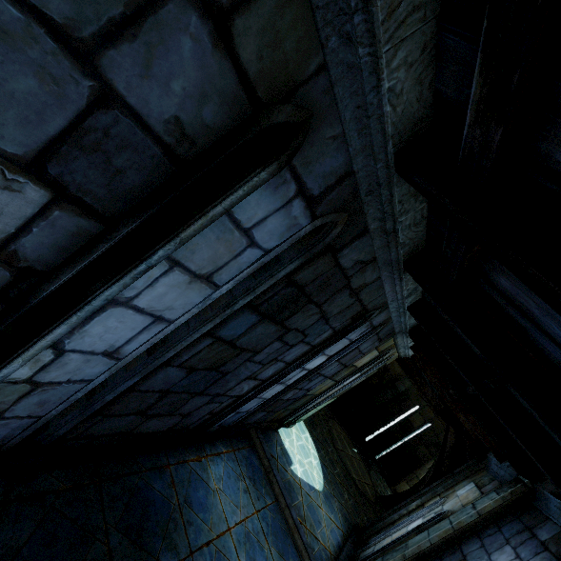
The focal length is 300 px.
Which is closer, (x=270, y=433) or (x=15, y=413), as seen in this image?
(x=15, y=413)

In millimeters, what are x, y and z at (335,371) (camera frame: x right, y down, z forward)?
(1207, 1973, 6608)

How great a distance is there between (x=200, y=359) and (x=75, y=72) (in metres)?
2.57

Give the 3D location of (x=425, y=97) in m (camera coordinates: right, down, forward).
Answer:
(0.80, -1.00, 1.63)

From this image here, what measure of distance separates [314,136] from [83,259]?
1397 mm

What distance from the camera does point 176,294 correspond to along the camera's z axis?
2.17m

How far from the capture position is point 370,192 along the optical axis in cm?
229

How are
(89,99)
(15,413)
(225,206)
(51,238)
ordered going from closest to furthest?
(89,99) → (51,238) → (225,206) → (15,413)

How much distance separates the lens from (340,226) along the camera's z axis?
2442 millimetres

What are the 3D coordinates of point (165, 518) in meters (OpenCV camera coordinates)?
(-1.42, 2.95, 3.87)

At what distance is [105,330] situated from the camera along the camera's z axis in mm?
2106

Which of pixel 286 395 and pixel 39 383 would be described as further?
pixel 286 395

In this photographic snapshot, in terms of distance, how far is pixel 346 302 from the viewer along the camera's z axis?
12.5 feet

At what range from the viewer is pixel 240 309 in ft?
8.96

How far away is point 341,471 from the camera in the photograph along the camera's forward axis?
416 inches

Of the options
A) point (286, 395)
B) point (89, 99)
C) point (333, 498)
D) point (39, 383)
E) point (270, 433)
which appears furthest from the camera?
point (333, 498)

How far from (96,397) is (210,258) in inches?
72.2

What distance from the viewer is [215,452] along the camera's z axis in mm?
5463

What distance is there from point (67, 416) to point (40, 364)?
106 centimetres

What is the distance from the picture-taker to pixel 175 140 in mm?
1360

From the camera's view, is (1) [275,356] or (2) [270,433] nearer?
(1) [275,356]

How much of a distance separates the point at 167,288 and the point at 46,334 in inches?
29.0

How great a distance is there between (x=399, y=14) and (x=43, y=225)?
5.81 ft
